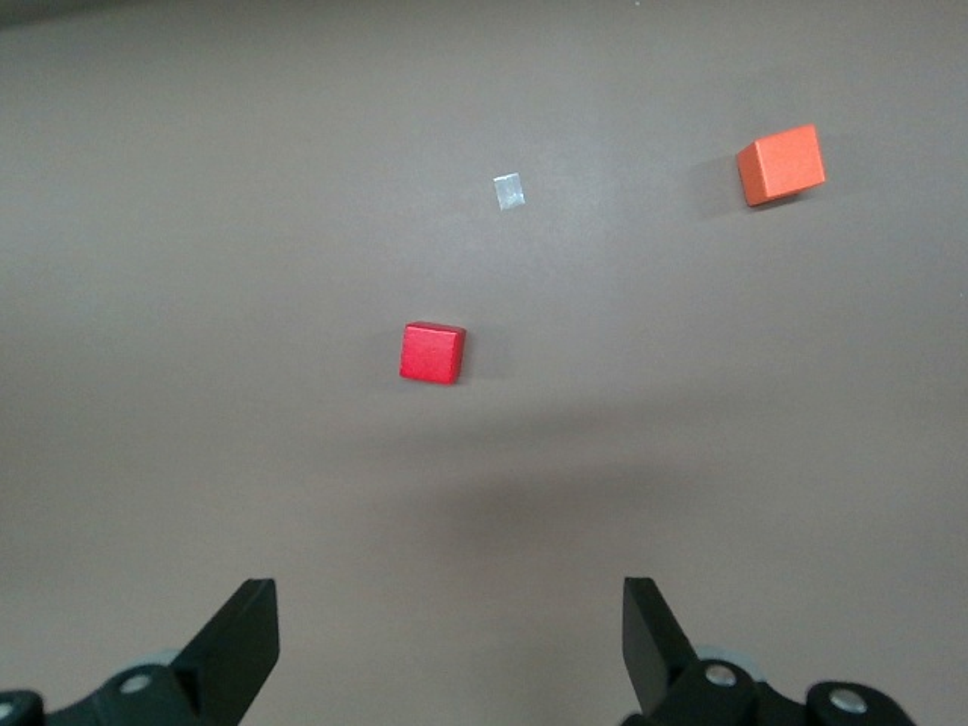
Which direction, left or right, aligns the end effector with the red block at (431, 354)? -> left
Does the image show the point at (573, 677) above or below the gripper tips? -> below
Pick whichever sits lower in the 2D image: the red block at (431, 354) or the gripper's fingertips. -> the gripper's fingertips
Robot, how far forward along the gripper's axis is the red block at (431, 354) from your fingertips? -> approx. 37.3 cm
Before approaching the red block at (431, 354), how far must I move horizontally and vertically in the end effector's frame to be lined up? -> left by 4.2 cm / up by 4.3 cm
